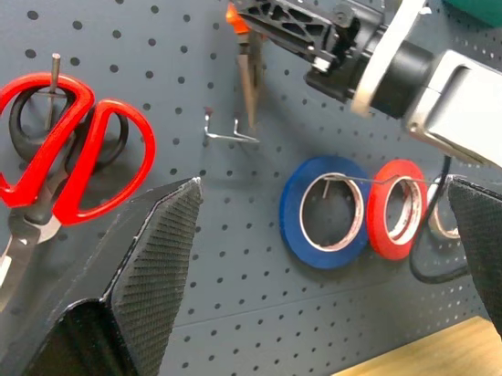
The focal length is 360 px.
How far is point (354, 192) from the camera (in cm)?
39.2
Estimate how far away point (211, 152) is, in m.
0.306
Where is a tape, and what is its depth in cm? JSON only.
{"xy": [392, 243], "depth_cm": 41.4}
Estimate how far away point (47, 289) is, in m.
0.241
